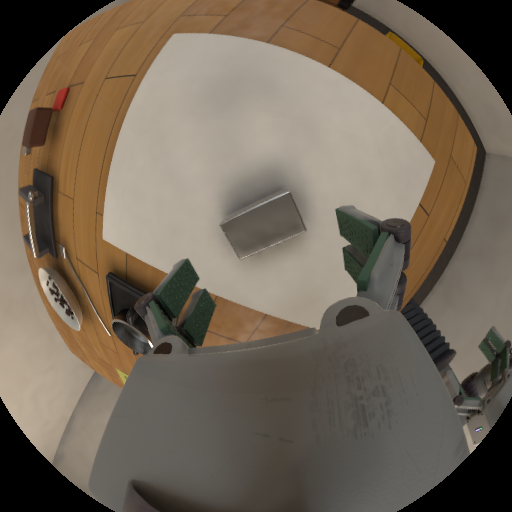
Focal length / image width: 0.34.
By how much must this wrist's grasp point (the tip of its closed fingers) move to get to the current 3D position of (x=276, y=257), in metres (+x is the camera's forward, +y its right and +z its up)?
(0.085, 0.016, 0.004)

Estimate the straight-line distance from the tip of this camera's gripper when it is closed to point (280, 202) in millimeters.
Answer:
65

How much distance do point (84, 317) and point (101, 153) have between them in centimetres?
47.9

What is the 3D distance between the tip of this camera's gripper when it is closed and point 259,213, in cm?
5.8

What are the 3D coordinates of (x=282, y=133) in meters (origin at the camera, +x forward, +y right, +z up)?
(0.152, 0.028, 0.128)

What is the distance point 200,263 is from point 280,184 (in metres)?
0.138

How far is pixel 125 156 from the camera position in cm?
16.0

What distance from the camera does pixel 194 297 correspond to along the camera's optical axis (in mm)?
132

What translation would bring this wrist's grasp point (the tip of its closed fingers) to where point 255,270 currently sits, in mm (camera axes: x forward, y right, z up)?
(94, -10, -12)

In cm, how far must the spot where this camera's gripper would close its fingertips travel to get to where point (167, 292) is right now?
7.3

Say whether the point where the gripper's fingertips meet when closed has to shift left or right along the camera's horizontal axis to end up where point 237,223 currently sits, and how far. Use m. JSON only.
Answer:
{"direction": "left", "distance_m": 0.027}

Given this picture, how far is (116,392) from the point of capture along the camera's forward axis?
129.7cm

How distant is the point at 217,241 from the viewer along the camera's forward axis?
0.681 ft

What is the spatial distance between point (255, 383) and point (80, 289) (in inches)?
19.85

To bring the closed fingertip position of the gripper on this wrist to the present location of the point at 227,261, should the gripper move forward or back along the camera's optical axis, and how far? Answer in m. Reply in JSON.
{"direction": "forward", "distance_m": 0.090}

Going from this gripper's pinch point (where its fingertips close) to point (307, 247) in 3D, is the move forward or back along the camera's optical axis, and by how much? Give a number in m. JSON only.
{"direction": "forward", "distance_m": 0.078}

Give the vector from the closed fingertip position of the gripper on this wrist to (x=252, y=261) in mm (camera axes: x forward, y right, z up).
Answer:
(89, -13, -1)

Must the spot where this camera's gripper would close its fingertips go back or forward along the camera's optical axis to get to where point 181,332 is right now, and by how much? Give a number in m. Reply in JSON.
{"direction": "back", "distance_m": 0.028}

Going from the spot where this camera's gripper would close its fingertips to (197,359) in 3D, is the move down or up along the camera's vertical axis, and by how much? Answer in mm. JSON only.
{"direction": "down", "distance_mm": 20}

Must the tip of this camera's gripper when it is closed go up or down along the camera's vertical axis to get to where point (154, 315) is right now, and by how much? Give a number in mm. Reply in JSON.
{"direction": "down", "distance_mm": 22}
